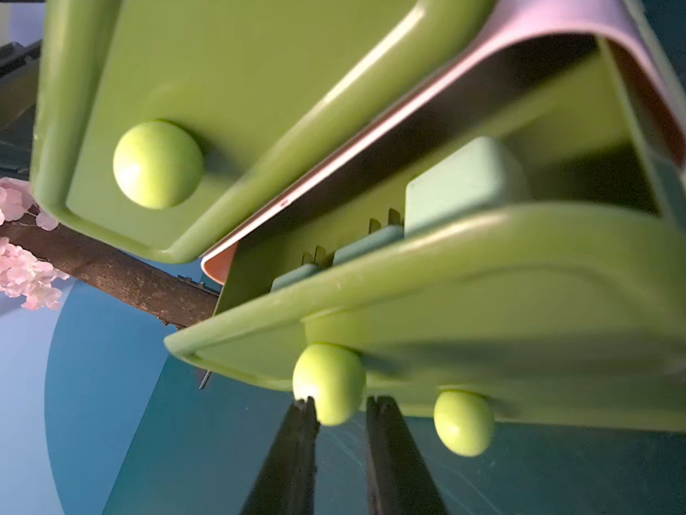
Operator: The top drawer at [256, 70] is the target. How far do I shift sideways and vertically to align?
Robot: 2.0 centimeters to the left, then 7.9 centimeters up.
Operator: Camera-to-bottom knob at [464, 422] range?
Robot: 13.9 centimeters.
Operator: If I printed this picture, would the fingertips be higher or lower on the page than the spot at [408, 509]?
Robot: Higher.
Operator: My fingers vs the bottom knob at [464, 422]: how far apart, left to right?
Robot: 4.6 centimeters to the right.
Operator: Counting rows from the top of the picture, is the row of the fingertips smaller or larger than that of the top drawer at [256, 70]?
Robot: Larger.
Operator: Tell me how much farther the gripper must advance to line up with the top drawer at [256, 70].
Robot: 2.5 centimeters.
